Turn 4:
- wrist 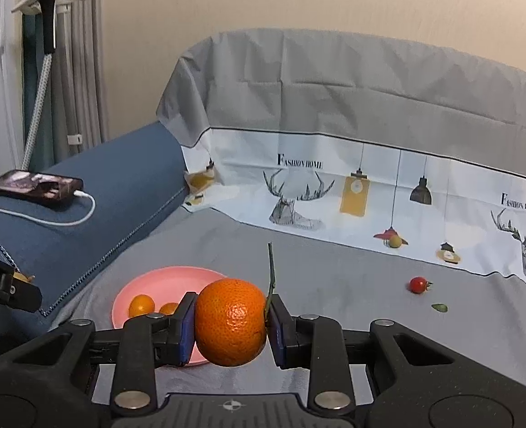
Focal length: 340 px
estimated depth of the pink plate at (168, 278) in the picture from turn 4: 20.8 inches
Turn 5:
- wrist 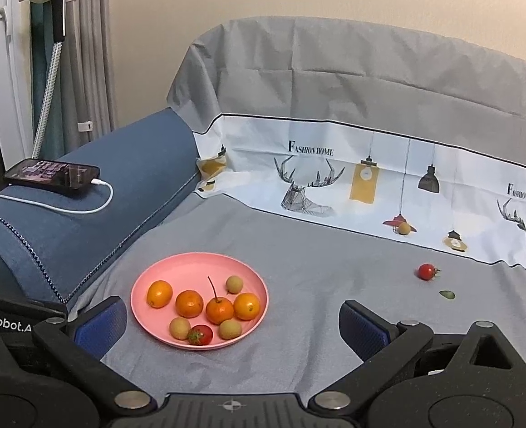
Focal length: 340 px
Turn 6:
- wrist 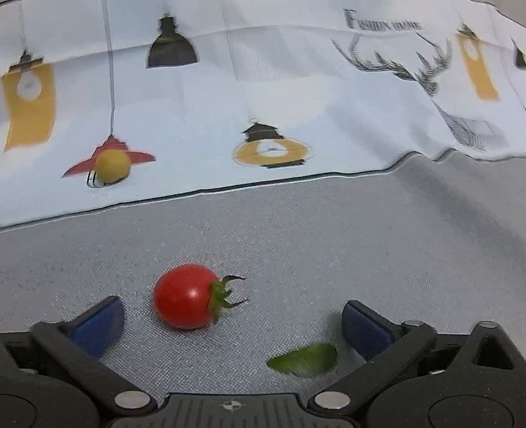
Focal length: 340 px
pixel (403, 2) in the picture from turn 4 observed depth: 29.1 inches
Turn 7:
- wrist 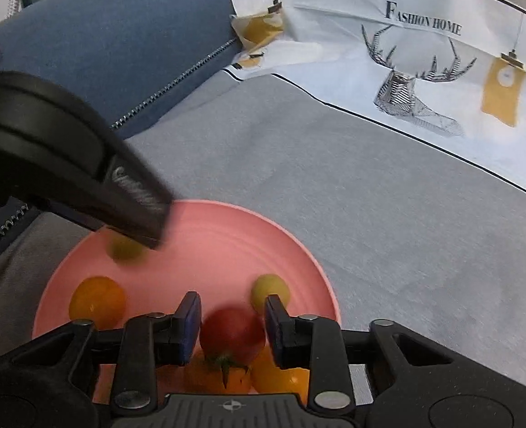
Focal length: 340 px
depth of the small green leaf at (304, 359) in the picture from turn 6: 5.3 inches
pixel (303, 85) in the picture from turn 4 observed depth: 31.1 inches
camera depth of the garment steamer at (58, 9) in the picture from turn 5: 26.2 inches
